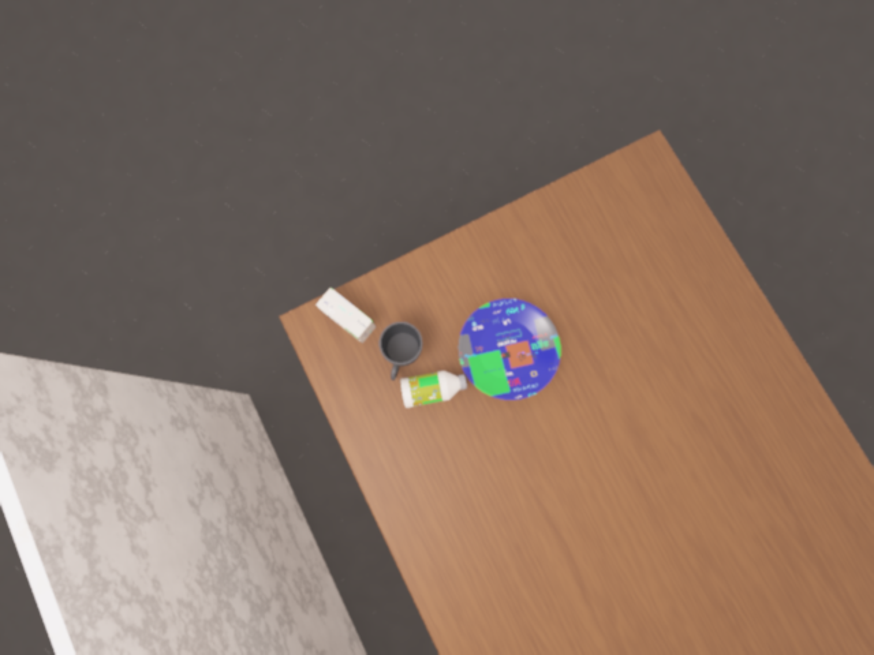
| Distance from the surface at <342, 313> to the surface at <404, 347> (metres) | 0.155 |
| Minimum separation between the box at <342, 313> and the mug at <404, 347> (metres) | 0.033 |
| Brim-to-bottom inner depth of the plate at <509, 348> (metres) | 0.019 |
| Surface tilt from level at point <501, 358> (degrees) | 0 |
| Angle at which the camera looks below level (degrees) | 80 |
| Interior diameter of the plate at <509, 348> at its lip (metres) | 0.210 |
